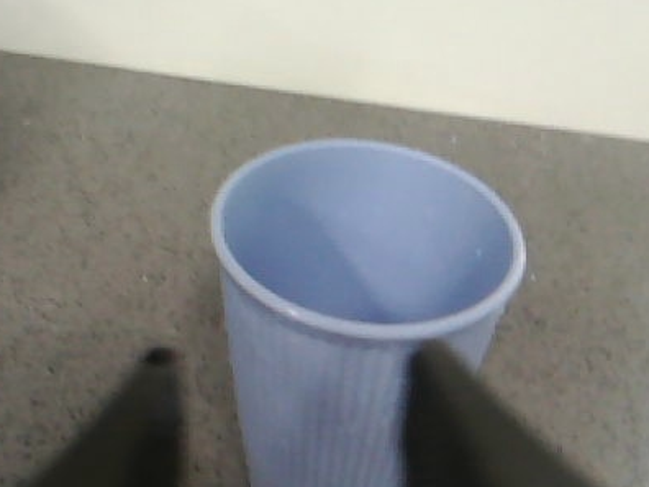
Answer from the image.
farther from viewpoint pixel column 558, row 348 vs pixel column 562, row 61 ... pixel column 562, row 61
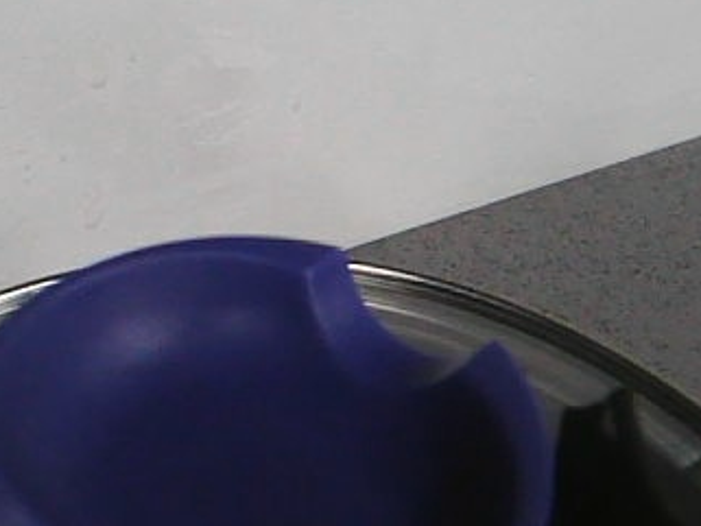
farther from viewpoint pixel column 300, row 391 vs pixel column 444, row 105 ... pixel column 444, row 105
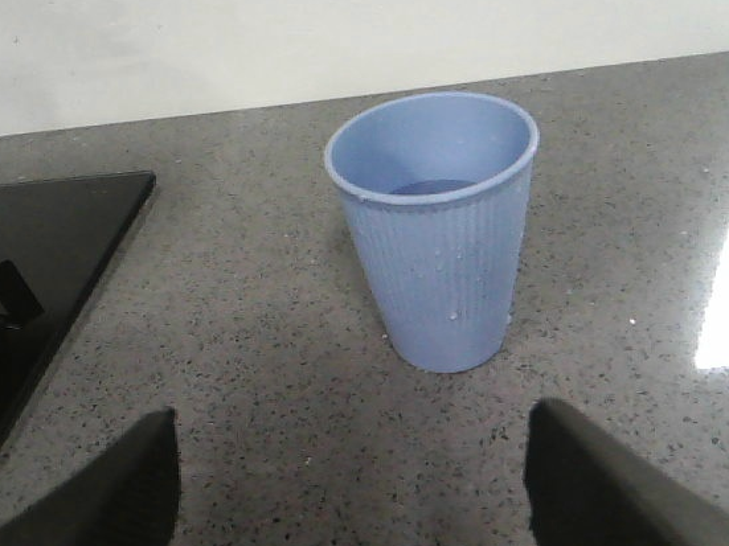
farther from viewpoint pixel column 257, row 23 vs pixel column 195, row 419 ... pixel column 257, row 23
